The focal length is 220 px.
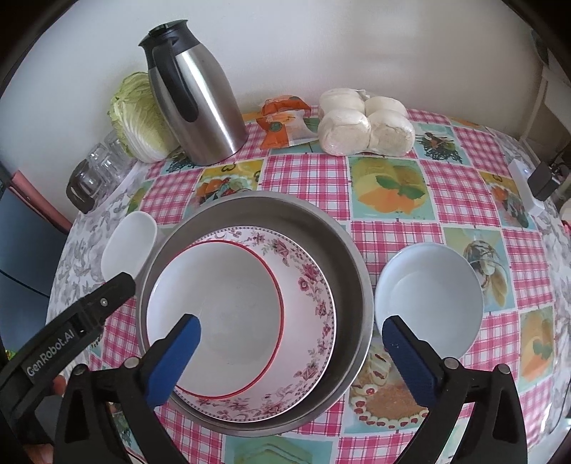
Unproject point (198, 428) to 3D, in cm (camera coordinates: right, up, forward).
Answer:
(-10.5, -20.5, 17.7)

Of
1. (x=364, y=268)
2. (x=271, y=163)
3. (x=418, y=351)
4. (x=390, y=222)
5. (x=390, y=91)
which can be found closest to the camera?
(x=418, y=351)

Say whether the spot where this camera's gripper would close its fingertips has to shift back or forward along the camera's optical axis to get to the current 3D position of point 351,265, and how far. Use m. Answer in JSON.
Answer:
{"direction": "forward", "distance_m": 0.048}

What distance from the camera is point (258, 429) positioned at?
12.9cm

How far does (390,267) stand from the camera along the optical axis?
17.7 cm

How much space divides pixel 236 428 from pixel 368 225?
0.839ft

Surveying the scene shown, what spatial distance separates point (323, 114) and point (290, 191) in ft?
0.471

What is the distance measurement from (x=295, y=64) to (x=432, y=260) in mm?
443

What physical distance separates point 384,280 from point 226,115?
33.6 cm

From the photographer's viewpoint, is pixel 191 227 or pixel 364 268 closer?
pixel 364 268

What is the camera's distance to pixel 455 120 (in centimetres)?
31.6

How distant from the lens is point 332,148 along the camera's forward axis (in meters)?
0.292

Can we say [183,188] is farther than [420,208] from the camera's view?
Yes

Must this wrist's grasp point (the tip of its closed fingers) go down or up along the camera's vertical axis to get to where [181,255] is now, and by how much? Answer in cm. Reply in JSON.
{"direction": "up", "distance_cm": 3.3}

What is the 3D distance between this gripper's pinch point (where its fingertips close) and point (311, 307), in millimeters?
63

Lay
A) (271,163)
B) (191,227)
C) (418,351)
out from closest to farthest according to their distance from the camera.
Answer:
(418,351), (191,227), (271,163)

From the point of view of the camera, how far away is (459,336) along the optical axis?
0.471 ft

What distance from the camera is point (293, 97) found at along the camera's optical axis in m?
0.348

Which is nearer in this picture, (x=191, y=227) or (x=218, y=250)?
(x=218, y=250)

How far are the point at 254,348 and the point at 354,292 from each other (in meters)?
0.105

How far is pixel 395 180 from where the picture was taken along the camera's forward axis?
272mm

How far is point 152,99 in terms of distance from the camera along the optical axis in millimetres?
268

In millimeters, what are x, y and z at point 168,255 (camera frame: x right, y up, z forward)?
(-137, -5, 222)

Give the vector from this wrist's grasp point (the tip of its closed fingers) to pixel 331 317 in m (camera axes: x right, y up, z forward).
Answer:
(0.031, -0.015, 0.034)

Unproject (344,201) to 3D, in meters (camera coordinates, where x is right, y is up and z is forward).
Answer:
(0.072, 0.066, 0.274)

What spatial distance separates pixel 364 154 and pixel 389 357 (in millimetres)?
283

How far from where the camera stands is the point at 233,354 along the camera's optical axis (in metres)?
0.188
